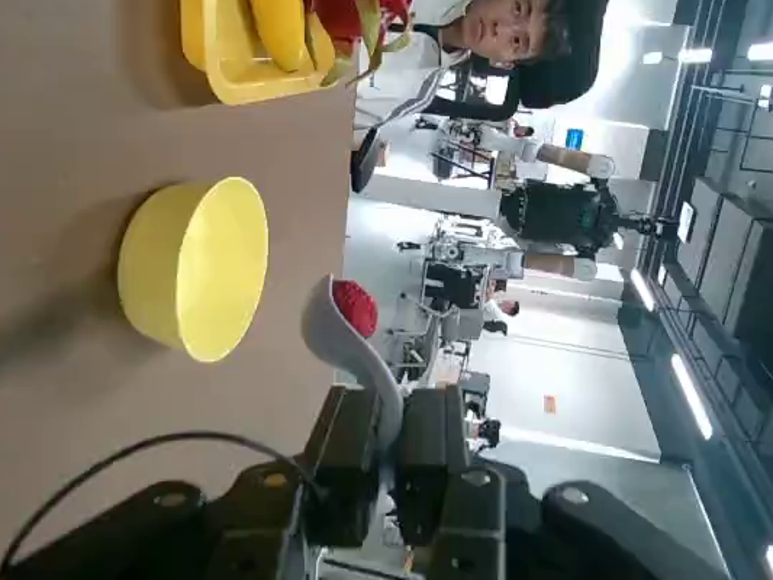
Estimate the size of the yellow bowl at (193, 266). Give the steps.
Real size ≈ 10.5 cm
Edge pixels: (192, 181), (192, 357)
Size in pixels = 357 - 181 = 176 px
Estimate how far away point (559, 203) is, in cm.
219.8
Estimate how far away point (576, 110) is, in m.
6.335
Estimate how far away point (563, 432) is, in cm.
605.1
